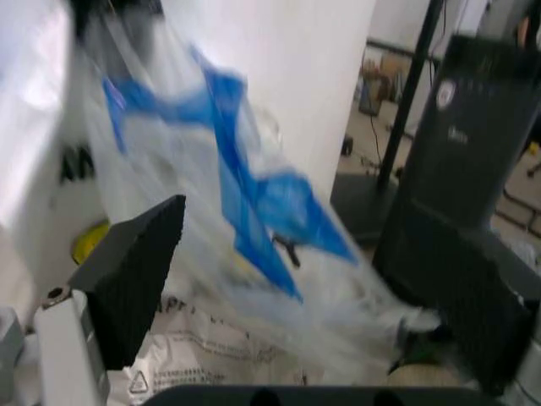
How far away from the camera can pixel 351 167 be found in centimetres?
171.5

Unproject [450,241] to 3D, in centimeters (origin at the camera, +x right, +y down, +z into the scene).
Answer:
(6.4, 1.0, 9.6)

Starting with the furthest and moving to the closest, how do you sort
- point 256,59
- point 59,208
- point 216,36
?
point 256,59
point 216,36
point 59,208

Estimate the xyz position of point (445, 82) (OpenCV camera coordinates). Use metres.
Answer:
(0.392, -0.201, 0.608)

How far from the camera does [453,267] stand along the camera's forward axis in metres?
0.095

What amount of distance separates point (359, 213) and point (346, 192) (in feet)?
0.482

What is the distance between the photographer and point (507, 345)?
7.5 centimetres

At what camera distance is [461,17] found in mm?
1989

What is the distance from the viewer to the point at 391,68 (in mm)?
3023

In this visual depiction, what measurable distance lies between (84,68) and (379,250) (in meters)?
0.753

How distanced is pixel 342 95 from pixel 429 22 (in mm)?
783

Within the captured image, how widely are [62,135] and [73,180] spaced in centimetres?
3.8

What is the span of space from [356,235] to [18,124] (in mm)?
1022

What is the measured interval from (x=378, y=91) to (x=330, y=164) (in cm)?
277.8

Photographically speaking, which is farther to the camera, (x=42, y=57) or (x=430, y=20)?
(x=430, y=20)

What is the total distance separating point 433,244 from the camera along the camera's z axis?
104 mm

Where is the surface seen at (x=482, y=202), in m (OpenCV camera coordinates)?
(0.470, -0.001, 0.604)

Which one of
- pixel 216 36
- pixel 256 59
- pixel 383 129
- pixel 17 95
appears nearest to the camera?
pixel 17 95

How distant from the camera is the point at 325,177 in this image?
0.669 metres

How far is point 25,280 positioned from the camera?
218 millimetres

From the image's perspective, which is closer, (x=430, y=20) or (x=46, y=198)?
(x=46, y=198)

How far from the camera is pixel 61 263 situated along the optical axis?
313 millimetres

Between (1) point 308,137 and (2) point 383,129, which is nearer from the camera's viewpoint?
(1) point 308,137
